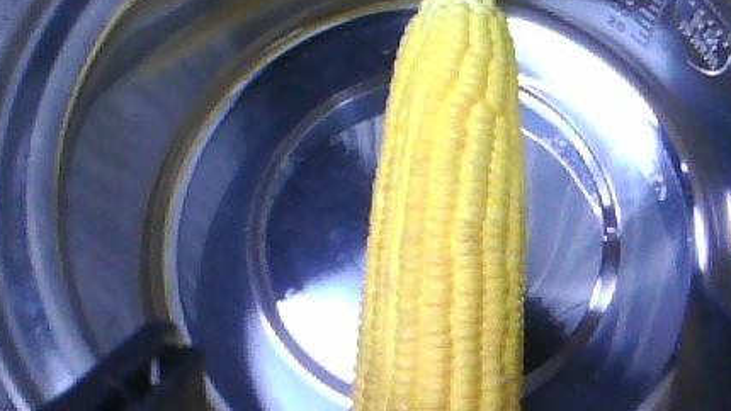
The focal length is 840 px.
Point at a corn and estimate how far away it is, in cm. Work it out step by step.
Pixel: (449, 252)
Opposite edges: (371, 224), (525, 235)
Apparent span = sqrt((525 - 371)^2 + (235 - 224)^2) = 154 px
Physical span: about 4.5 cm
Depth = focal length * physical span / apparent span = 840 * 4.5 / 154 = 24.5 cm
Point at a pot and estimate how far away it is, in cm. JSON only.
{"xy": [102, 99], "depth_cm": 24.6}
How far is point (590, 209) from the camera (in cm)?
32.2
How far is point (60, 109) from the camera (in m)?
0.231
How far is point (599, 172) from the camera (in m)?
0.320
